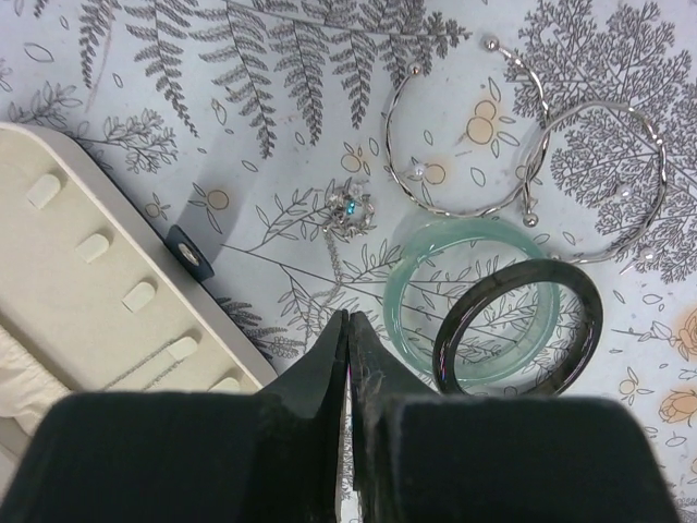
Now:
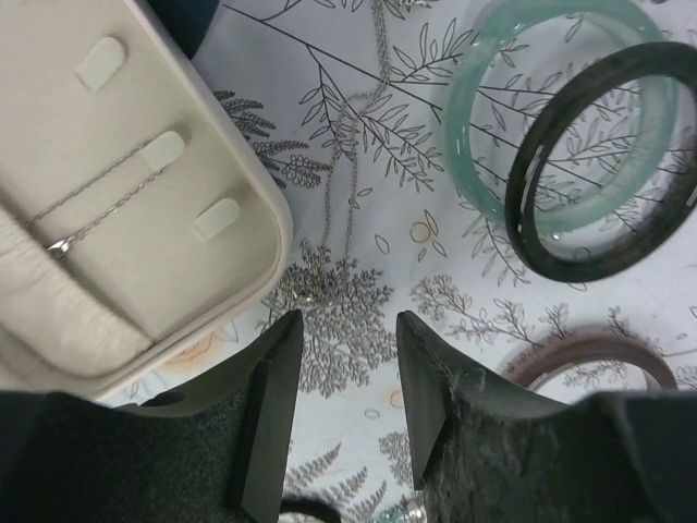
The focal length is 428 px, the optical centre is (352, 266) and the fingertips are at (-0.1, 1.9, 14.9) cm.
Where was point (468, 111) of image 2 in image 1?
[404, 298]
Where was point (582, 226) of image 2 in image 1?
[506, 372]
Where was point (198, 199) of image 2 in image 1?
[210, 377]
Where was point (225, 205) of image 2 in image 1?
[229, 381]
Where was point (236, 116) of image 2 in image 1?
[233, 313]
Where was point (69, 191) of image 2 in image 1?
[120, 374]
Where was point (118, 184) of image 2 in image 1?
[149, 371]
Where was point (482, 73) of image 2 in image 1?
[411, 272]
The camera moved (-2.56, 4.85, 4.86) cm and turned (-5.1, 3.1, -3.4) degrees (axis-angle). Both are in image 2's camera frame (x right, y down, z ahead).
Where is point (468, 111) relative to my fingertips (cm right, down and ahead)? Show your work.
In image 1: (404, 298)
Lens distortion: small
Without the rotation = (404, 298) rotated by (5.1, -3.1, 3.4) degrees = (380, 262)
Parallax in y = 262 - 111 = 151 px
Pixels from centre = 262 - 266 = -4 px
Depth = (focal length * move down - pixels from centre * move ahead) / parallax = (428 * 4.85 - (-4) * 4.86) / 151 = (2075.8 - (-19.44)) / 151 = 2095.24 / 151 = 13.9 cm
Right of the camera = (x - centre x) * depth / focal length = (468 - 352) * 13.9 / 428 = 3.8 cm
Down from the camera = (y - centre y) * depth / focal length = (111 - 266) * 13.9 / 428 = -5.0 cm
From the fingertips = (right, down, depth) - fingertips = (3.8, -5.0, 13.9) - (-0.1, 1.9, 14.9) = (3.9, -6.9, -1.0) cm
Would closing now pinch that exact spot? no
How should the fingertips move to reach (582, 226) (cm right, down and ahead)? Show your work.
In image 1: (506, 372)
Lens distortion: small
Without the rotation = (506, 372) rotated by (5.1, -3.1, 3.4) degrees = (473, 339)
Parallax in y = 339 - 226 = 113 px
Pixels from centre = 339 - 266 = 73 px
Depth = (focal length * move down - pixels from centre * move ahead) / parallax = (428 * 4.85 - 73 * 4.86) / 113 = (2075.8 - 354.78) / 113 = 1721.02 / 113 = 15.2 cm
Right of the camera = (x - centre x) * depth / focal length = (582 - 352) * 15.2 / 428 = 8.2 cm
Down from the camera = (y - centre y) * depth / focal length = (226 - 266) * 15.2 / 428 = -1.4 cm
From the fingertips = (right, down, depth) - fingertips = (8.2, -1.4, 15.2) - (-0.1, 1.9, 14.9) = (8.3, -3.3, 0.3) cm
Would closing now pinch that exact spot? no
